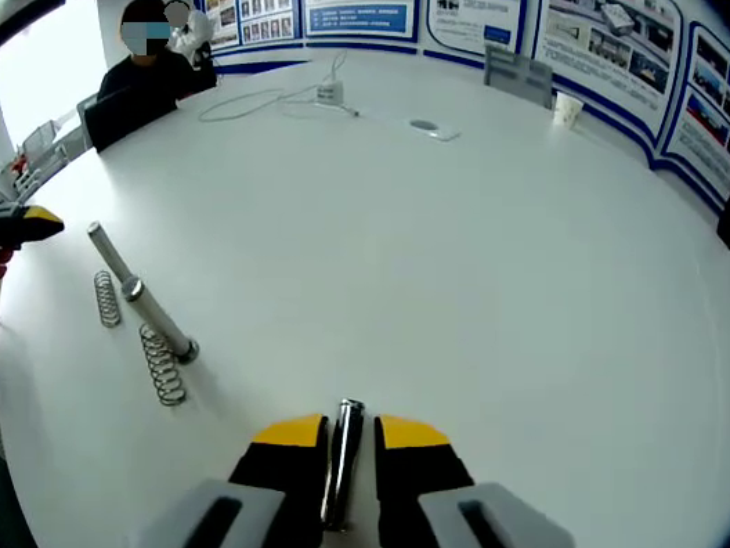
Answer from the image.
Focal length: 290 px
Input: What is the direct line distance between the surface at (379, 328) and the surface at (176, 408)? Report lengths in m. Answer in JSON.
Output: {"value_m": 0.118}
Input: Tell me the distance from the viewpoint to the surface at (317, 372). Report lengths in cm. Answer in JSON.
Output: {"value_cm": 13.6}
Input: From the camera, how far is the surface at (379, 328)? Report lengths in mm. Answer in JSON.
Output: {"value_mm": 154}
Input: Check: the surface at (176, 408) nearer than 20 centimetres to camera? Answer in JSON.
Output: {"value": true}
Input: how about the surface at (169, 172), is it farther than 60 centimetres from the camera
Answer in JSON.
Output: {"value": false}
